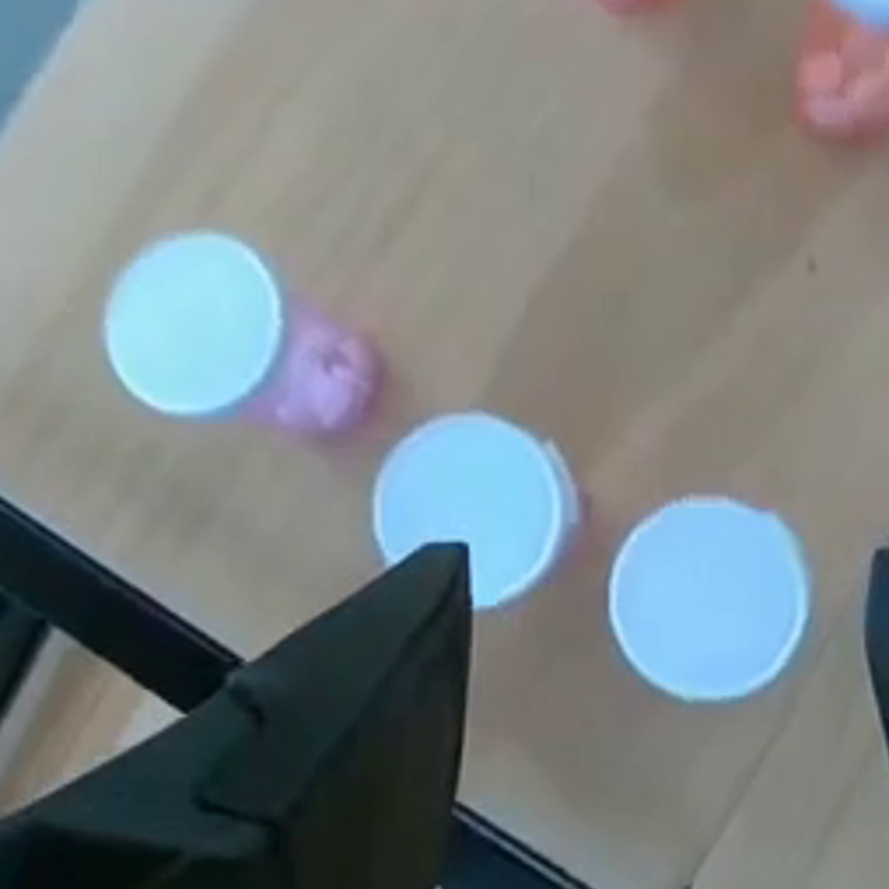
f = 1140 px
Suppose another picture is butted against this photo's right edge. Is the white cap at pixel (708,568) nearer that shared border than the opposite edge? Yes
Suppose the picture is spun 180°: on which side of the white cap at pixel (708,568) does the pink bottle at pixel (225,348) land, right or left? Right
